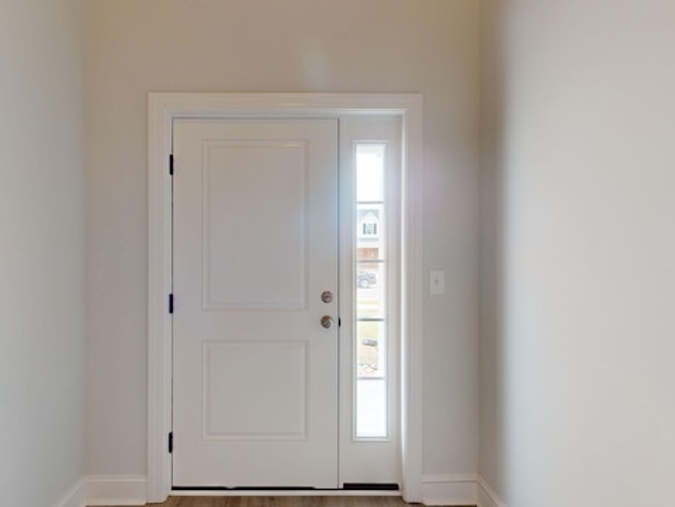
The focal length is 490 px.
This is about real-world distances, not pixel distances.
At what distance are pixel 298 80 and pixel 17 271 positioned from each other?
1.51 metres

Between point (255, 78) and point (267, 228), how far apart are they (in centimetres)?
74

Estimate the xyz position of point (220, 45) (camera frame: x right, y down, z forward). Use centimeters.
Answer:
(-58, -102, 238)

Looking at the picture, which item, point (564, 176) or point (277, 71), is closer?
point (564, 176)

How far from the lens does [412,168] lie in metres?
2.47

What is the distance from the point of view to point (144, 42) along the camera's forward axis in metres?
2.35

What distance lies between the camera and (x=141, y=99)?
235 centimetres

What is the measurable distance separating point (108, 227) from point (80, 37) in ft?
3.05

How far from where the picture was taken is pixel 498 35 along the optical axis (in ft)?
7.58

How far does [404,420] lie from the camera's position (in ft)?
8.12

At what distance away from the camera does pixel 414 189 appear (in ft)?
8.14

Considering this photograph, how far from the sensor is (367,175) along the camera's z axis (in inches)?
101

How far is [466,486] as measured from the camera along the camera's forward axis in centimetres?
250

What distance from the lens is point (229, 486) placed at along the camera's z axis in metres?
2.46

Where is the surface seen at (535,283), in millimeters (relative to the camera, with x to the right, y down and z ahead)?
(770, 119, 2001)

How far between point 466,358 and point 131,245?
1.75 metres

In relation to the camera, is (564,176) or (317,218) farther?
(317,218)

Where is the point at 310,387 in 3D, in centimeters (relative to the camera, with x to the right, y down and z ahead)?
(-14, 69, 251)

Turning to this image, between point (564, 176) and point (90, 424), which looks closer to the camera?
point (564, 176)

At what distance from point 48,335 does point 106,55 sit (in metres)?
1.37

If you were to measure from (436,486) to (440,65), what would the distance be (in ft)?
6.84
